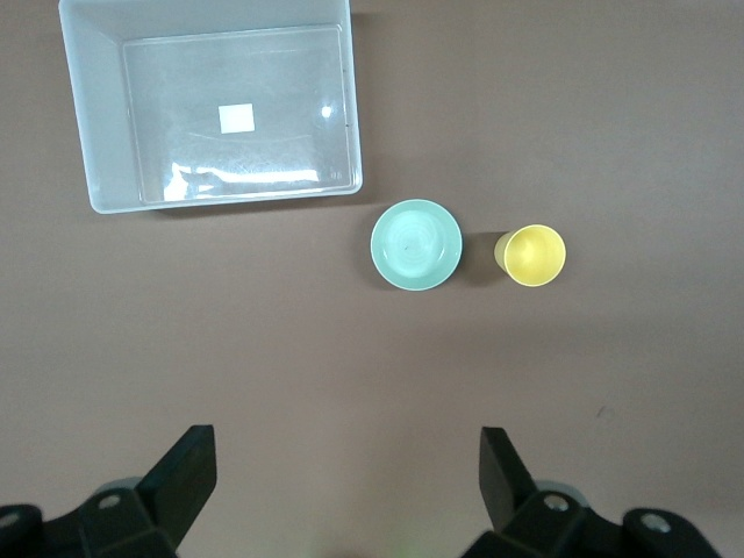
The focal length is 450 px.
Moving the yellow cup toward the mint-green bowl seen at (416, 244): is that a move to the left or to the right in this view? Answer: left
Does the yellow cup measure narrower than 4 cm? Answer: no
